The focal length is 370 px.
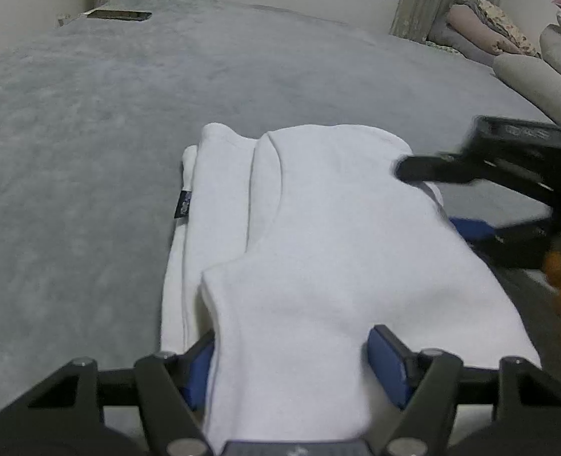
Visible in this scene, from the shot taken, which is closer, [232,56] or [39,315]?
[39,315]

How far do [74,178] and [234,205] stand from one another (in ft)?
0.446

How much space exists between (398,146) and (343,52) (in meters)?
0.602

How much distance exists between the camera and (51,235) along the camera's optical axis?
0.195m

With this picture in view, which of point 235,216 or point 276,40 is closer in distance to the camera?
point 235,216

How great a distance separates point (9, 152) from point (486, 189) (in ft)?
1.522

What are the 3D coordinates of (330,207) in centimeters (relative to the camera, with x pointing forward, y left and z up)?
(20.0, -2.7, 1.1)

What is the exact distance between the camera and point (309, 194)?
20.5cm

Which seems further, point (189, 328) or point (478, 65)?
point (478, 65)

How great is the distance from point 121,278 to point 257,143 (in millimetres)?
121

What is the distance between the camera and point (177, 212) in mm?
226

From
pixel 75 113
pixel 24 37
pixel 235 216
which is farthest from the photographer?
pixel 24 37

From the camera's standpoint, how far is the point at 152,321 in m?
0.168

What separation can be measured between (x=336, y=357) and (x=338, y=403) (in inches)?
0.74

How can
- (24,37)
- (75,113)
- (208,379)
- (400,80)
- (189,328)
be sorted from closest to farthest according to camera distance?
(208,379)
(189,328)
(75,113)
(400,80)
(24,37)

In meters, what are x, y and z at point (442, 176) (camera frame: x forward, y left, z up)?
(0.203, -0.095, 0.031)

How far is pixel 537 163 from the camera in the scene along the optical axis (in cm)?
16.6

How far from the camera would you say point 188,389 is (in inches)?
3.76

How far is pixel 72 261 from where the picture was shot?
0.185 m

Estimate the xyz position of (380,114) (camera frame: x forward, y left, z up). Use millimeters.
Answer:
(461, -129, 151)

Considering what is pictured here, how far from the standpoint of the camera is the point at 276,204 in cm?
19.8

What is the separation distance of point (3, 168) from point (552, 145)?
0.371 m

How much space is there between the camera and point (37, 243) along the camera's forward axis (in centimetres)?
18.7
